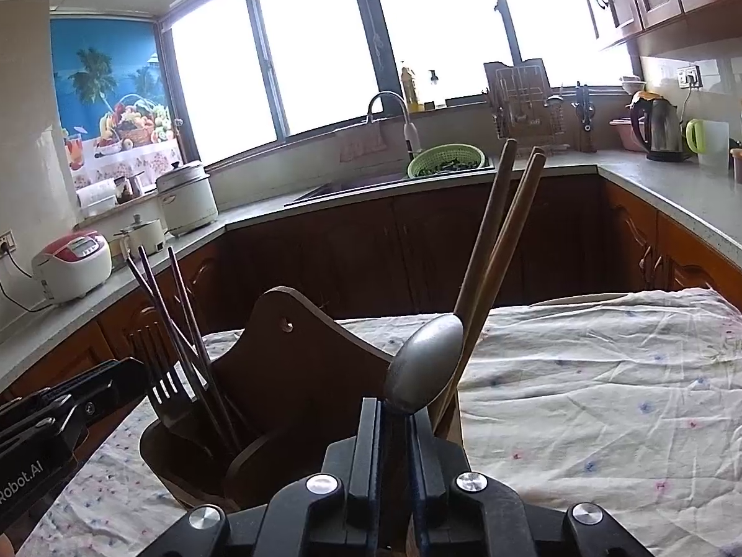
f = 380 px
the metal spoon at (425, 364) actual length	34 millimetres
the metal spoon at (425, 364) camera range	106 millimetres
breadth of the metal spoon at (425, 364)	17 millimetres
